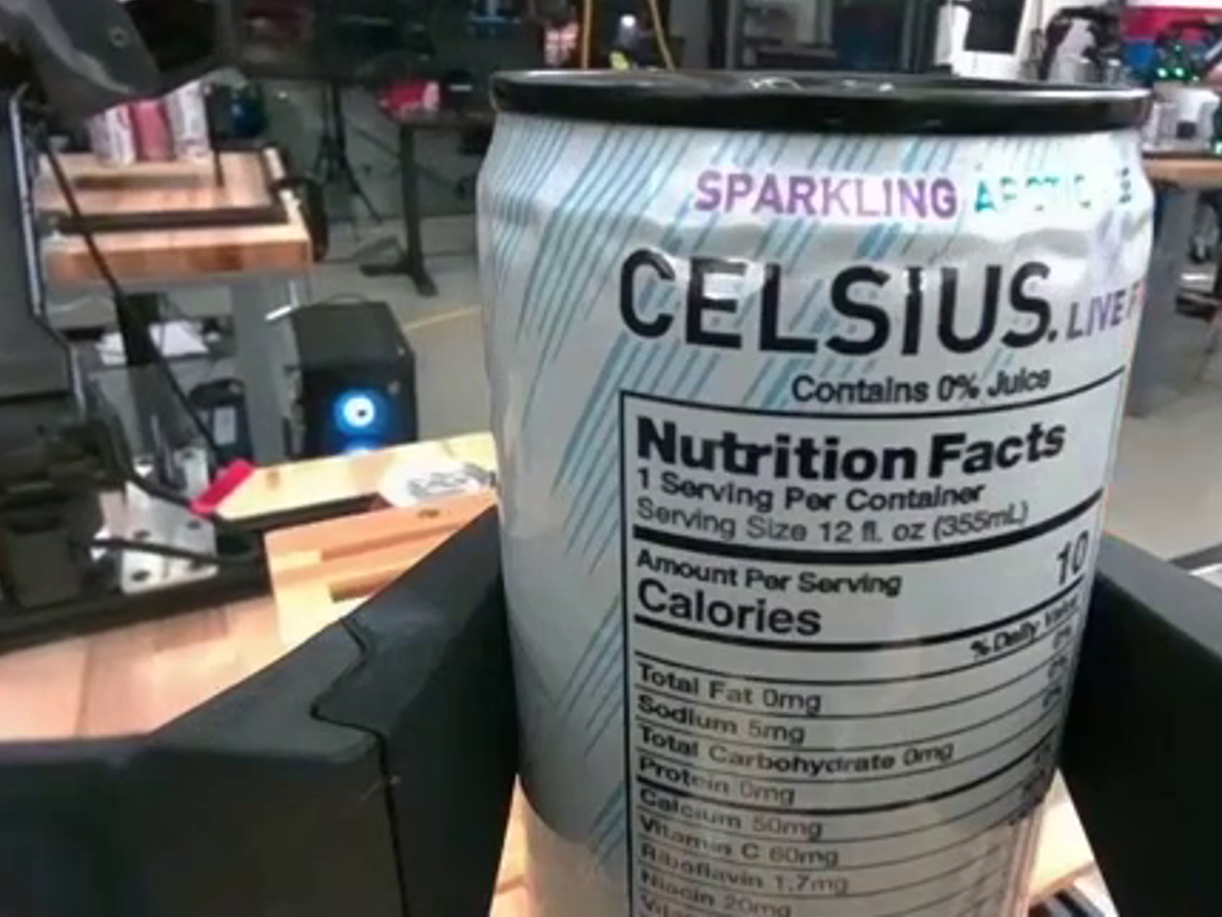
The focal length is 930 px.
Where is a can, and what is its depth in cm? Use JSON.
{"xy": [813, 260], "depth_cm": 6.2}
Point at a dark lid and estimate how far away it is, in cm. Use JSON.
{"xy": [818, 103], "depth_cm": 6.2}
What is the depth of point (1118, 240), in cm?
6.9
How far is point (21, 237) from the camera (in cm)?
51.5
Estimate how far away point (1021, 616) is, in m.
0.075
